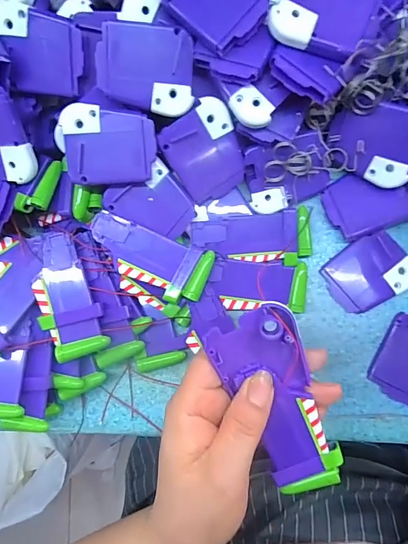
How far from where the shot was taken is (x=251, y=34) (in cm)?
23.5

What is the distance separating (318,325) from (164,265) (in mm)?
127

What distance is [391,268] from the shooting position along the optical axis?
0.931ft

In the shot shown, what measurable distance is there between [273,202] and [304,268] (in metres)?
0.056

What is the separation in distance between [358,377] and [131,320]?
0.582 feet

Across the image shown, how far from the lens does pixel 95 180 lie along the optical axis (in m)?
0.264

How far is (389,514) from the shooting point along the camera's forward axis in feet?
0.942

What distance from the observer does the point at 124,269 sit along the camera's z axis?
0.274m

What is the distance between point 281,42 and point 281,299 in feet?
0.562

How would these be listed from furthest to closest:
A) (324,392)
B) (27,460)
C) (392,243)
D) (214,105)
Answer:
1. (27,460)
2. (392,243)
3. (214,105)
4. (324,392)

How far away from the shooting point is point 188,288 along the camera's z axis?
0.272 metres

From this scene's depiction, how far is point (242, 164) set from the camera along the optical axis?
11.03 inches

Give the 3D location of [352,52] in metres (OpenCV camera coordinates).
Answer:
(0.089, -0.132, 0.228)

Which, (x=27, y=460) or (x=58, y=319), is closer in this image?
(x=58, y=319)

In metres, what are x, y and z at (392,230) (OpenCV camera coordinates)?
(0.144, -0.031, 0.289)

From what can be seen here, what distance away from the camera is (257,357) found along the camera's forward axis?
223mm

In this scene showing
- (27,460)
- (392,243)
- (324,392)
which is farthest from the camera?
(27,460)

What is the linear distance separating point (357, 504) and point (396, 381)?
0.105 metres

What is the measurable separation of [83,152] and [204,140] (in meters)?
0.083

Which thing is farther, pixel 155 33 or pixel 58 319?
pixel 58 319

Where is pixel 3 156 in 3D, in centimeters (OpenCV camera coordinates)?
(-13.8, -8.0, 26.1)

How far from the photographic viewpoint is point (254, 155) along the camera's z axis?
279 millimetres
